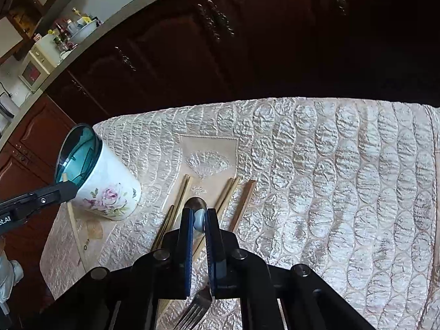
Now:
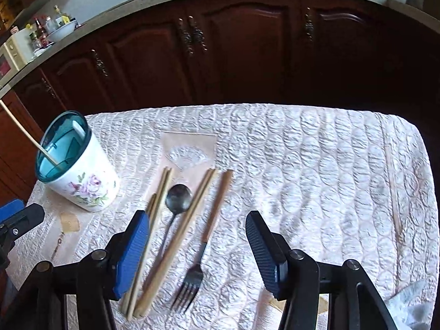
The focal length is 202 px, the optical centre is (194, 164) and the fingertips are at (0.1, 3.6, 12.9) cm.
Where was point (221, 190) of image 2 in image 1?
[241, 204]
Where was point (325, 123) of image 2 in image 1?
[366, 122]
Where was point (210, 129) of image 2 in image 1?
[230, 131]
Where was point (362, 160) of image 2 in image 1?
[409, 171]
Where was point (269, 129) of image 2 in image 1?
[298, 130]
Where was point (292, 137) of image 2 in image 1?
[325, 141]
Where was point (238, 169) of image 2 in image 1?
[262, 180]
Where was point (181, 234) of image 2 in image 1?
[195, 253]
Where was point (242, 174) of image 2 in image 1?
[266, 185]
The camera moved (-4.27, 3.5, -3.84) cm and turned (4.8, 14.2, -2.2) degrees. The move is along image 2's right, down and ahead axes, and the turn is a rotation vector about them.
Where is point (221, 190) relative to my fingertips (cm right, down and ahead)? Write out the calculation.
Match in image 1: (241, 204)
Lens distortion: small
With the camera's turn undone = (241, 204) rotated by (-4.8, -14.2, 2.2) degrees = (189, 222)
Shift in x = 189 - 221 = -32 px
Pixels from centre = 189 - 194 = -5 px
Depth = (focal length · move right - pixels from centre · move ahead) / shift = (202 · (-4.27) - (-5) · (-3.84)) / (-32) = (-862.54 - 19.2) / (-32) = -881.74 / (-32) = 27.6 cm
Right of the camera = (x - centre x) · depth / focal length = (221 - 194) · 27.6 / 202 = 3.7 cm
Down from the camera = (y - centre y) · depth / focal length = (190 - 164) · 27.6 / 202 = 3.6 cm
Offset = (right, down, depth) - fingertips = (3.7, 3.6, 27.6) - (0.1, 3.6, 12.9) = (3.6, 0.0, 14.7) cm
Between the fingers? no
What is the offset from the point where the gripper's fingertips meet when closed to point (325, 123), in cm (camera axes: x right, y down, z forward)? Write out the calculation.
Match in image 1: (366, 122)
Lens distortion: too large to triangulate
Depth by eye ≈ 25.2 cm
Right of the camera ≈ 19.7 cm
Down from the camera ≈ -6.1 cm
Offset = (right, down, depth) - fingertips = (19.7, -6.1, 25.2) - (0.1, 3.6, 12.9) = (19.6, -9.7, 12.3) cm
Between the fingers? no
